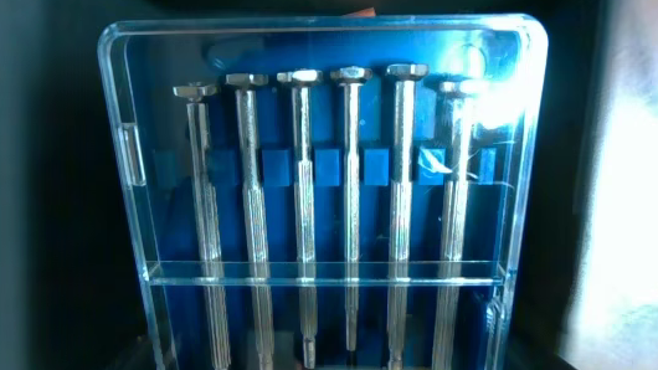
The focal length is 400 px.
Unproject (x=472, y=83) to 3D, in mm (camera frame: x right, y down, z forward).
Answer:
(29, -20, 80)

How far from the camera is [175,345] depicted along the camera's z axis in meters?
0.085

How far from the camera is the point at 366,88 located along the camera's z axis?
83 mm

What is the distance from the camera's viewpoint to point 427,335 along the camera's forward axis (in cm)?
9.6

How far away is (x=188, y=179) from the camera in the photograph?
88 mm

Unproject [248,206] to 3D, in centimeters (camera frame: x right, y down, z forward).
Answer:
(-1.7, 0.5, 8.9)

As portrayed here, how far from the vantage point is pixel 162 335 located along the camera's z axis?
81 millimetres

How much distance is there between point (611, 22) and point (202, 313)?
0.220m

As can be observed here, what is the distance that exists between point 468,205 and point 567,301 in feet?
0.522

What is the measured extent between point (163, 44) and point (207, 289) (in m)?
0.054

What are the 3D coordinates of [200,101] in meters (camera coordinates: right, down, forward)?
(-0.026, -0.017, 0.083)

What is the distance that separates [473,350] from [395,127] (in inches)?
2.25

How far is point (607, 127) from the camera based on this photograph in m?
0.195

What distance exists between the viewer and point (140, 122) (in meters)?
0.084

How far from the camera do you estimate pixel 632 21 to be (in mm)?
190

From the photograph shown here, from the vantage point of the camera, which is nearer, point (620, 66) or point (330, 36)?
point (330, 36)

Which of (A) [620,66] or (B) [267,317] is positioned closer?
(B) [267,317]

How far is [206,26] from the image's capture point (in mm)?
80

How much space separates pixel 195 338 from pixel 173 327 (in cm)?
1.4

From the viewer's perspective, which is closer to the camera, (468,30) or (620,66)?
(468,30)

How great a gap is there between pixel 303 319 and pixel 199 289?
0.025 m
